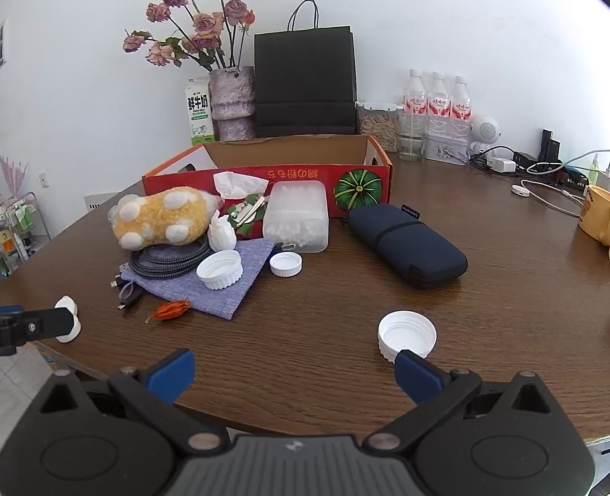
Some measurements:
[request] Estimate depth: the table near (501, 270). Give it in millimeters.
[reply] Somewhere near 280 mm.
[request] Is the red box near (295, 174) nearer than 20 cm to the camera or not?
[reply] No.
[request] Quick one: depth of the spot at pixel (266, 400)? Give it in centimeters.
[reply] Close to 17.2 cm.
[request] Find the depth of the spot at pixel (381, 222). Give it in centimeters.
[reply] Maybe 30.8 cm.
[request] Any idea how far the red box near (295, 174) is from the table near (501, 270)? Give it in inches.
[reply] 10.2 in
